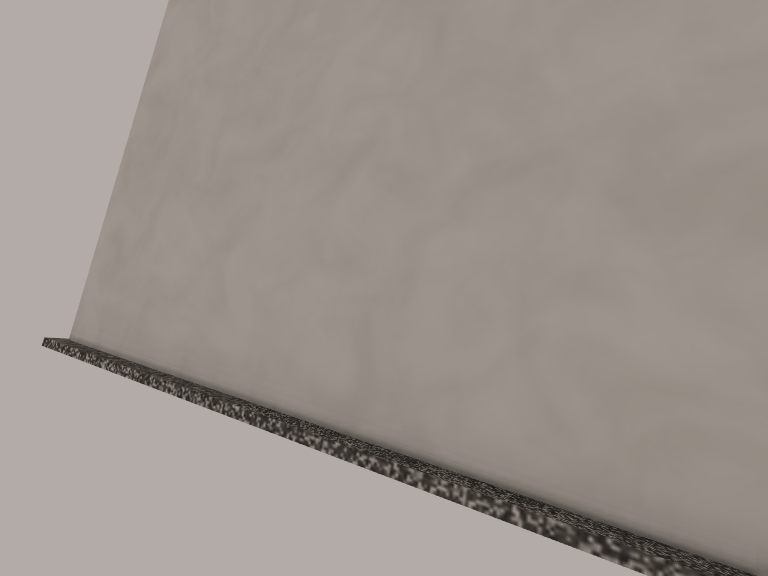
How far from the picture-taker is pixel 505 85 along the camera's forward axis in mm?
1354

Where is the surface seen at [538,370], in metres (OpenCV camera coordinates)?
(0.485, 0.259, 1.127)

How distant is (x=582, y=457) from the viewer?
1.038m

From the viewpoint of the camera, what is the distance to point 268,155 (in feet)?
5.897

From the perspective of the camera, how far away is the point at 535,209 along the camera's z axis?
1223mm

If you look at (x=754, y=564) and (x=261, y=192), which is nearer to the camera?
(x=754, y=564)

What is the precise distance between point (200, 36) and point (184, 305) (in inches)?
67.55

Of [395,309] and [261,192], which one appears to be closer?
[395,309]

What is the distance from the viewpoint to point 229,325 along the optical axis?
1687 millimetres

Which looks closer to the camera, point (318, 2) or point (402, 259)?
point (402, 259)

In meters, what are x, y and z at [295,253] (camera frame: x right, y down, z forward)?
(-0.397, -0.155, 1.609)

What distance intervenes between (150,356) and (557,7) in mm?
2387

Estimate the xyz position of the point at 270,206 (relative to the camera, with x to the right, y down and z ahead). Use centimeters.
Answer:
(-54.6, -39.2, 172.6)

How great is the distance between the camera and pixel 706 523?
90.8 centimetres

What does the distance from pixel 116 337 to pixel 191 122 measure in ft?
4.293

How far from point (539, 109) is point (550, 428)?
1.083 meters

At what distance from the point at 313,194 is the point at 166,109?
1389mm

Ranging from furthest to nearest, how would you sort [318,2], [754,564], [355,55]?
[318,2] → [355,55] → [754,564]

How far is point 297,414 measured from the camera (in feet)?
4.750

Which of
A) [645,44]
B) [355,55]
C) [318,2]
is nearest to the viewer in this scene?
[645,44]

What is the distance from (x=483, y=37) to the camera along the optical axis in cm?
143.1

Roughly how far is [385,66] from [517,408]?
1507mm

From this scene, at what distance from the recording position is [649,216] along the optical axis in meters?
1.084
